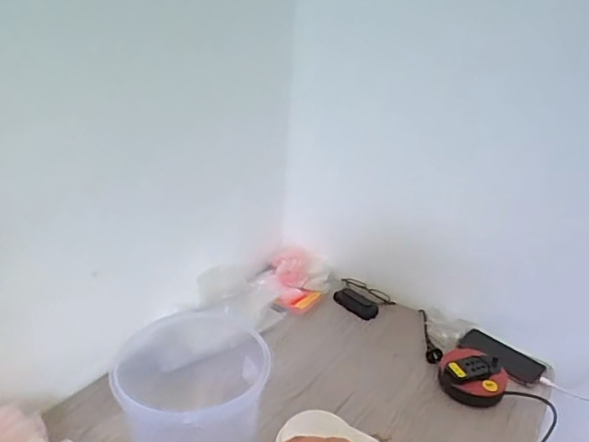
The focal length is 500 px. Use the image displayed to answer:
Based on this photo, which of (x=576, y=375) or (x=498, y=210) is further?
(x=576, y=375)

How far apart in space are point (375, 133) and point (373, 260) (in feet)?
1.44

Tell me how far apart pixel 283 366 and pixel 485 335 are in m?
0.45

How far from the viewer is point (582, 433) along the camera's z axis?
1032 mm

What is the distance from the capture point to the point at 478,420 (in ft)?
2.83

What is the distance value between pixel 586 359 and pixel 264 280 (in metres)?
0.70

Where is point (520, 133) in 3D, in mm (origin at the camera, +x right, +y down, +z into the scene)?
(281, -108, 610)

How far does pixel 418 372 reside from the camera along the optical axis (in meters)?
0.99

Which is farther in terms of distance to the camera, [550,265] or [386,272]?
[386,272]

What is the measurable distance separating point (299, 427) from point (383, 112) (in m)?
0.51

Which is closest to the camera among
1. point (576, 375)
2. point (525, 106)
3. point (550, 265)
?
point (525, 106)

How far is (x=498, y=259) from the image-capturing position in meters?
0.92

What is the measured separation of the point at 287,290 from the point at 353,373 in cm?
26.2

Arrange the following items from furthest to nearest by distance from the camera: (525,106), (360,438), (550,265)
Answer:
(550,265) > (360,438) > (525,106)

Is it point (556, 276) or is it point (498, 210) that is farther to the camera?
point (556, 276)

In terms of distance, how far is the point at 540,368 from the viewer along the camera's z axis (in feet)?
3.30

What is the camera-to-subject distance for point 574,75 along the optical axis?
1.626ft

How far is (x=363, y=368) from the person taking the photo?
1.01 meters

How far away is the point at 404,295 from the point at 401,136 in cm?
56.5

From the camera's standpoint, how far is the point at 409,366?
1020 millimetres

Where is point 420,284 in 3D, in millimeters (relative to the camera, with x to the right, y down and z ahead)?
(279, 139, 1085)

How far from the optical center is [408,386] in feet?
3.10

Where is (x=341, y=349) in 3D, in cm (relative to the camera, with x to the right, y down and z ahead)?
(10.0, 27.2, 104.8)
